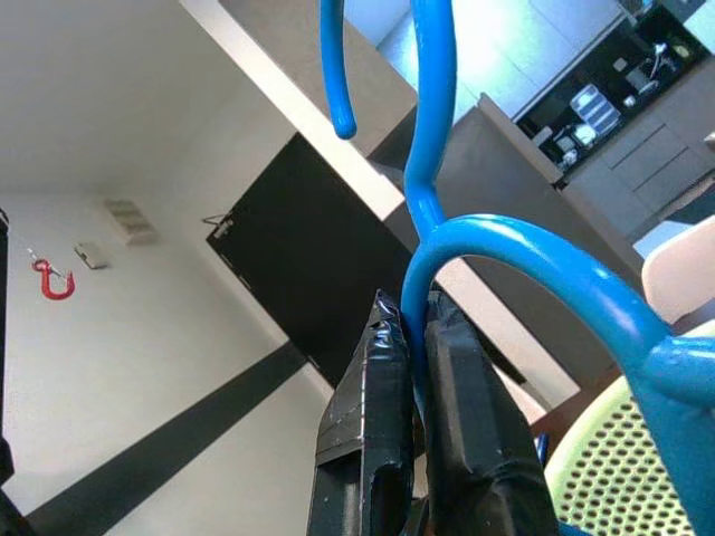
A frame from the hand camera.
[request] Is the point at column 489, row 251 out past 40 mm from the camera?
(A) Yes
(B) No
[reply] A
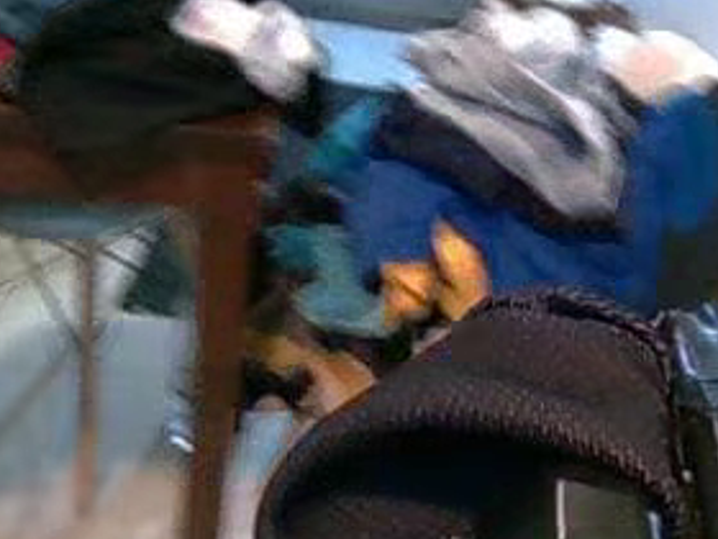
[request] Is the point at column 432, row 252 out past 1300 mm from the camera?
(A) No
(B) Yes
[reply] A
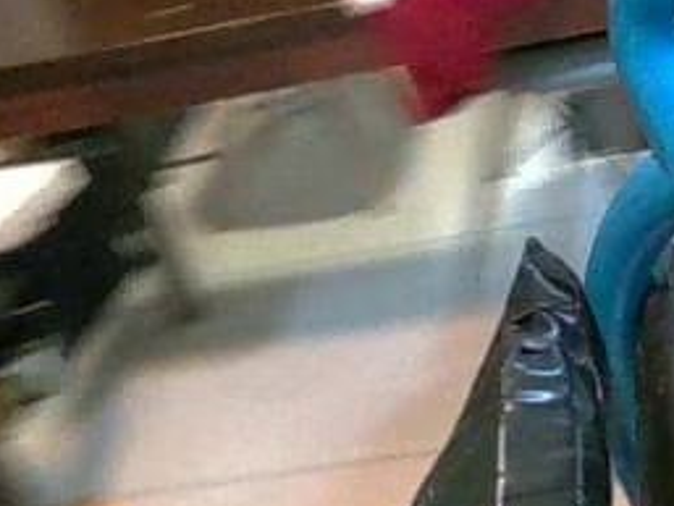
[request] Is the point at column 98, row 43 out past 400 mm from the camera?
(A) Yes
(B) No
[reply] A
